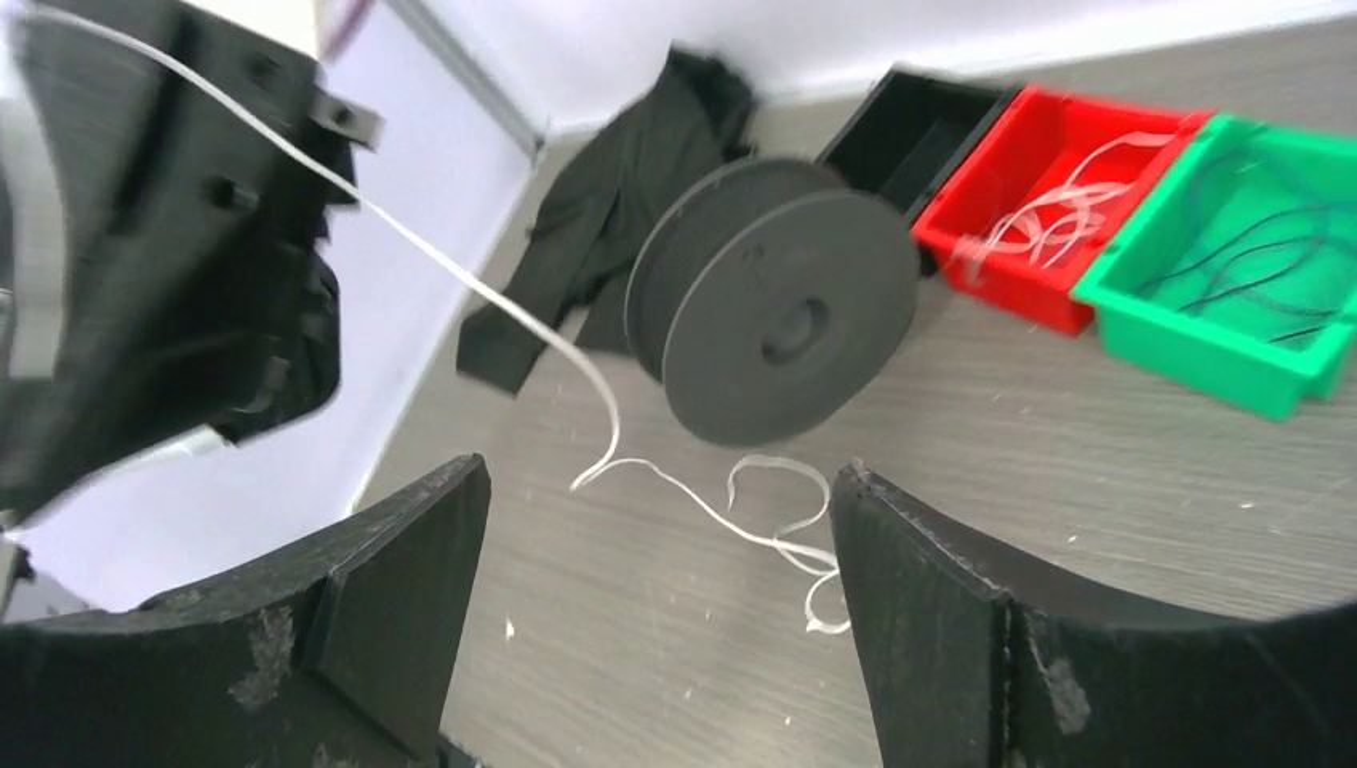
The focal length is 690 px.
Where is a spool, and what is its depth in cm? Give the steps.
Position in the image: (775, 272)
Edges: (664, 391), (874, 198)
Apparent size = √((874 - 664)² + (391 - 198)²) = 285 px
Physical size ≈ 17.5 cm
Depth = focal length × physical size / apparent size = 690 × 17.5 / 285 = 42.4 cm
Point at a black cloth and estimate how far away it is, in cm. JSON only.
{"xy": [671, 140], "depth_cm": 70.1}
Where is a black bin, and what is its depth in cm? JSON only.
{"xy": [911, 135], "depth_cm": 61.5}
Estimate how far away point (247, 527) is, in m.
0.816
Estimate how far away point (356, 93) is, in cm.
84.9
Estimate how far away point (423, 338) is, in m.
0.957
